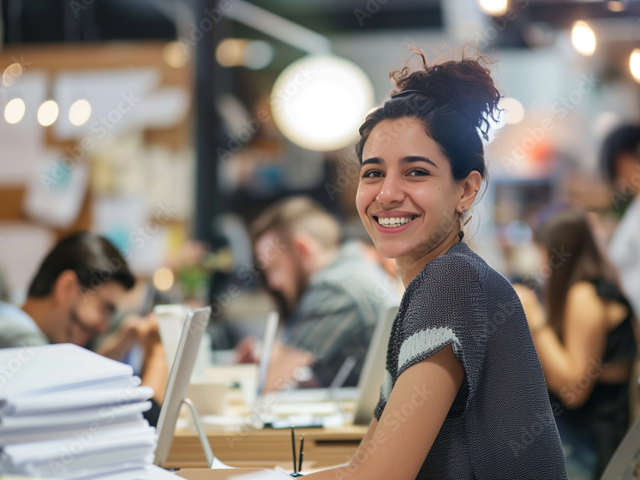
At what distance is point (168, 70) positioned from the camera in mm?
5649

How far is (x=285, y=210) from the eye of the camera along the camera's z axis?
12.9 ft

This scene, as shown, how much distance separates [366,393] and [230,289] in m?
3.46

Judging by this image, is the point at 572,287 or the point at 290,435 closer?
the point at 290,435

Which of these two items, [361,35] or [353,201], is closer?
[353,201]

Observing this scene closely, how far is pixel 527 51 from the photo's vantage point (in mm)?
8367

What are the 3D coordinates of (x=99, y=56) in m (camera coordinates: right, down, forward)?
(-1.67, -1.39, 5.59)

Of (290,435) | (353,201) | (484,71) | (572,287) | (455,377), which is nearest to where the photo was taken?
(455,377)

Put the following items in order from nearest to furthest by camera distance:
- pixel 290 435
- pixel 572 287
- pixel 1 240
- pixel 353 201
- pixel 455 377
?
pixel 455 377
pixel 290 435
pixel 572 287
pixel 1 240
pixel 353 201

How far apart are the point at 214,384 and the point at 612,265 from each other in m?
1.80

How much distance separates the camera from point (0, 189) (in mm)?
5477

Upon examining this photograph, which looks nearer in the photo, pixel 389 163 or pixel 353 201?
pixel 389 163

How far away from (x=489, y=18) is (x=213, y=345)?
298cm

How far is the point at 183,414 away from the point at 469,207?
1338mm

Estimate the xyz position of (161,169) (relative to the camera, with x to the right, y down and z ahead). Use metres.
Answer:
(-1.25, -0.56, 5.84)

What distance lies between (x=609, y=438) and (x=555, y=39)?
524 cm

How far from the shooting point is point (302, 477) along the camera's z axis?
49.6 inches

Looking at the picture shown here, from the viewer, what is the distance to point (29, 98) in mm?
5498

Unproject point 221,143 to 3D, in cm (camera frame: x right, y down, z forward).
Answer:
(-87, -85, 653)

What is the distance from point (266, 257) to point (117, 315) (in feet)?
3.46

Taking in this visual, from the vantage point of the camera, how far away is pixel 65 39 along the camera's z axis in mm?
6326

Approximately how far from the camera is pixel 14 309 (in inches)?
96.6

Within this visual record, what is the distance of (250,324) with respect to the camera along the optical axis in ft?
19.2
